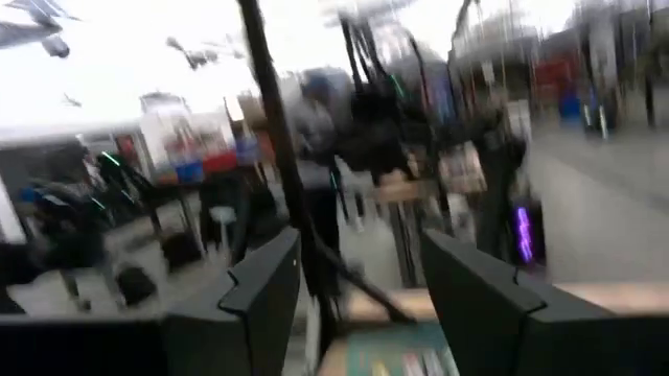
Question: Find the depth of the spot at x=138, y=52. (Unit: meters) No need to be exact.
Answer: 4.5 m

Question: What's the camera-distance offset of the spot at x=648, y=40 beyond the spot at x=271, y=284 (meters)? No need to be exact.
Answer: 4.6 m

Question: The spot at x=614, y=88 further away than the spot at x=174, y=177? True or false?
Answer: true

